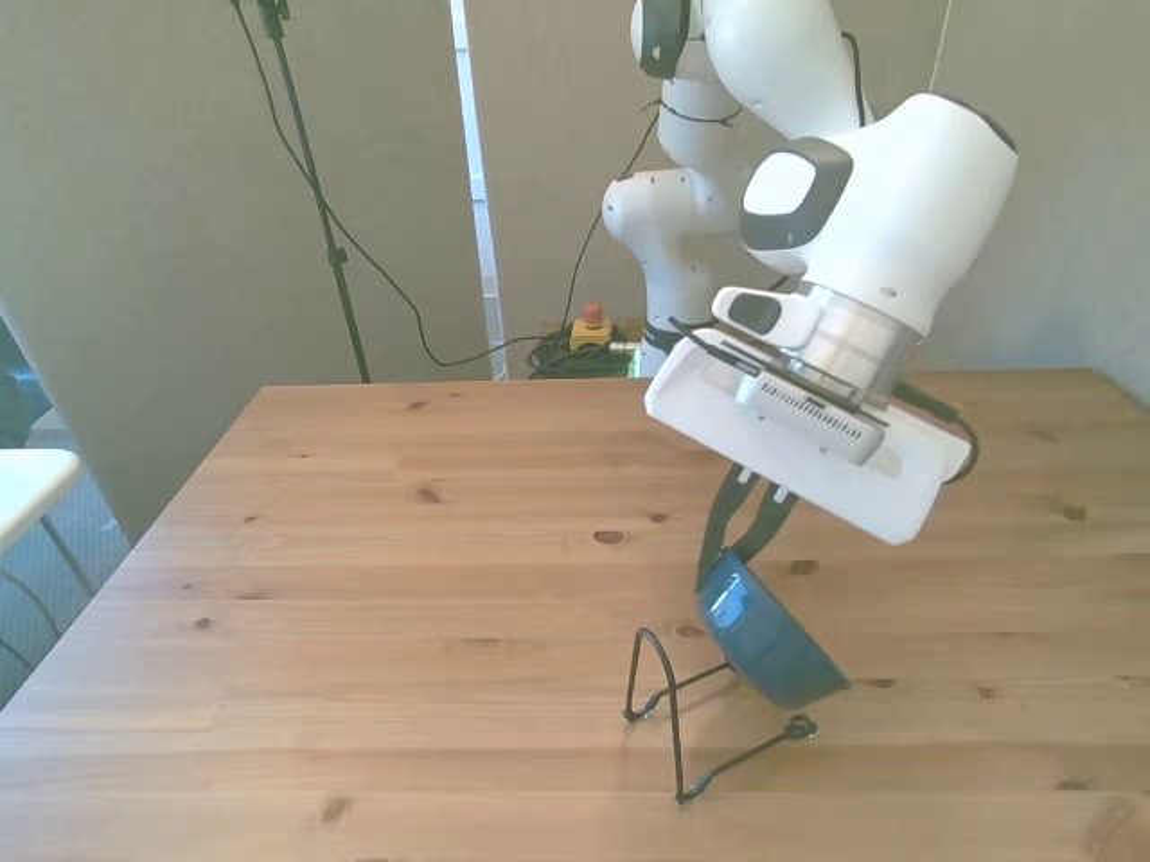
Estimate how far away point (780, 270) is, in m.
0.521
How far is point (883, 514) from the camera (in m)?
0.457
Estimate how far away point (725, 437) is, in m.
0.483
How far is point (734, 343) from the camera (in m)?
0.466
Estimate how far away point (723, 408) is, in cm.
48.1
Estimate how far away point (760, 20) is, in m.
0.593
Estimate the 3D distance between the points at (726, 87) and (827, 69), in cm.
8.8
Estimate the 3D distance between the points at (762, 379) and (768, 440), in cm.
4.1
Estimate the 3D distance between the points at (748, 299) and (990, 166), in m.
0.152
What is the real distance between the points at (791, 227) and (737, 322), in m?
0.075
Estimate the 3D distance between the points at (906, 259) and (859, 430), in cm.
11.0
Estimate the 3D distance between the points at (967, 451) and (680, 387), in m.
0.188
